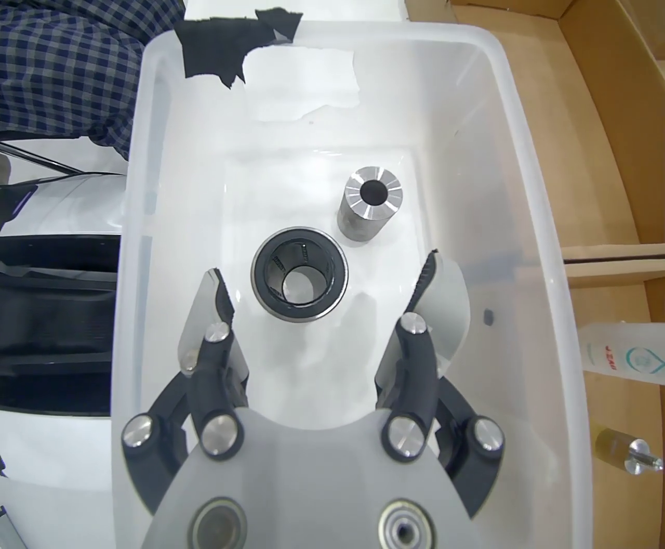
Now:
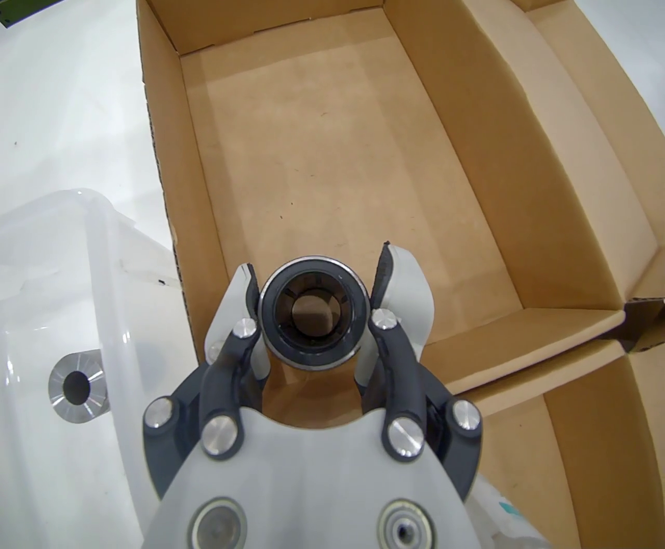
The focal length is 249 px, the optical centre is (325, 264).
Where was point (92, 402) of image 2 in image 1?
[388, 208]
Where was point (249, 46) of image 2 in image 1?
[462, 13]
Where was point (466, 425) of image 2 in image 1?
on the gripper
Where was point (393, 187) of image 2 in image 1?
[566, 143]
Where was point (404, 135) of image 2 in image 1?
[573, 111]
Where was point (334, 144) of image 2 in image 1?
[526, 100]
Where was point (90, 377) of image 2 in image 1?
[390, 188]
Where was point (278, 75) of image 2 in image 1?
hidden
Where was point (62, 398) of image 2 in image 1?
[358, 200]
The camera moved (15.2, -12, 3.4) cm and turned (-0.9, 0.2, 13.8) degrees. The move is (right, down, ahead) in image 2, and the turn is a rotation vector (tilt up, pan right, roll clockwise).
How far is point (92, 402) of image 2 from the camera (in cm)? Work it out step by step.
In image 1: (388, 208)
Lens distortion: too large to triangulate
Estimated depth ≈ 12.2 cm
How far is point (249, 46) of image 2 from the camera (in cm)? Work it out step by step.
In image 1: (462, 13)
Lens distortion: too large to triangulate
Estimated depth ≈ 21.7 cm
